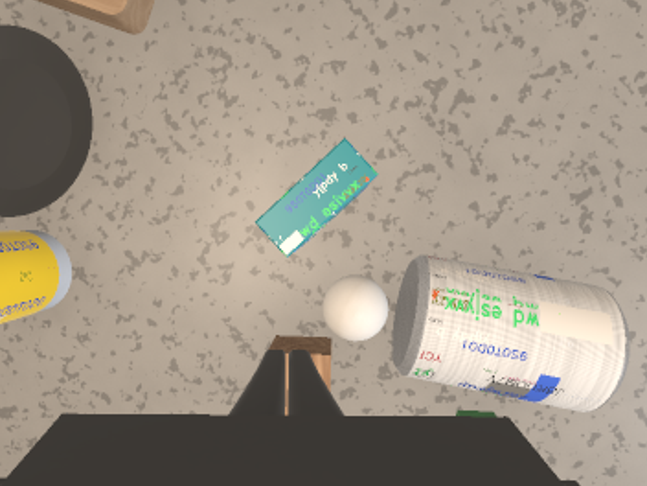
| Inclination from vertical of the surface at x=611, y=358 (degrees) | 84 |
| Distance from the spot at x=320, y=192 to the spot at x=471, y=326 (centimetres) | 11.7 |
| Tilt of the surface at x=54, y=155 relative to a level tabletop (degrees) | 2 |
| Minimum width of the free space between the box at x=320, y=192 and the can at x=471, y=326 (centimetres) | 5.2 |
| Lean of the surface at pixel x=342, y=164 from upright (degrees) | 90 |
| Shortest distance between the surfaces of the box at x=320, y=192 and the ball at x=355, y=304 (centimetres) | 3.2 |
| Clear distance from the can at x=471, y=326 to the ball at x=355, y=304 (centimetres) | 0.7 |
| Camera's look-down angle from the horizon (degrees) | 86 |
